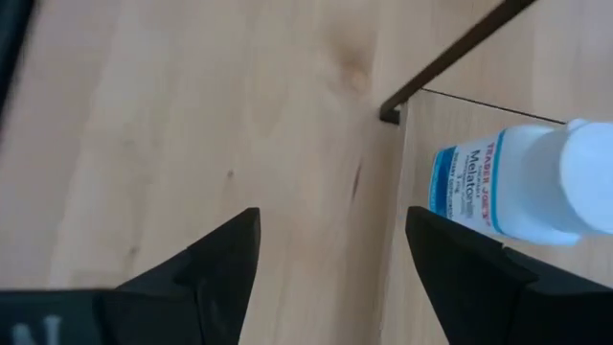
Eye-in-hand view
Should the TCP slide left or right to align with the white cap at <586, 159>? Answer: right
